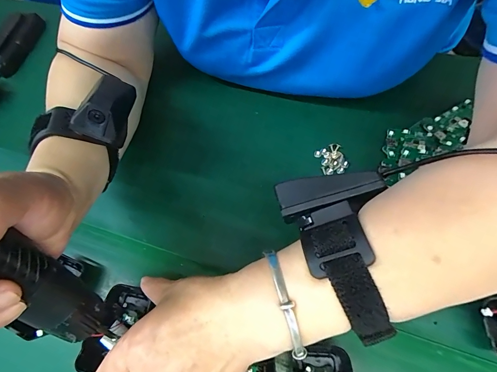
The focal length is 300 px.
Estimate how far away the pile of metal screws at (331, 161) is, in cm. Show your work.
Edge pixels: (328, 145), (341, 173)
True size ≈ 3.1 cm
Apparent size = √((341 − 328)² + (173 − 145)²) = 31 px
Distance from the camera = focal length × true size / apparent size = 300 × 3.1 / 31 = 30.0 cm
